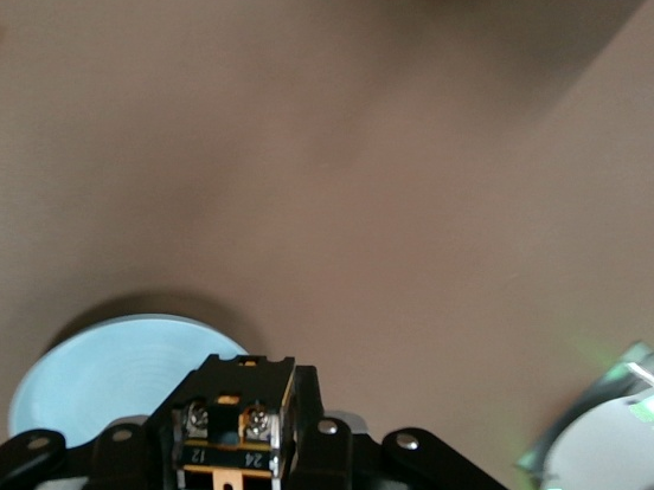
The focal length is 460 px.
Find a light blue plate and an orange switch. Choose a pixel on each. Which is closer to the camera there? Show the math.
Light blue plate: pixel (114, 374), depth ≈ 34.6 cm
Orange switch: pixel (239, 389), depth ≈ 12.3 cm
Comparison: 12.3 < 34.6
Answer: orange switch
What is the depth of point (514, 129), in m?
0.348
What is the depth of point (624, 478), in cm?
46.0
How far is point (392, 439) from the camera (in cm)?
11.0
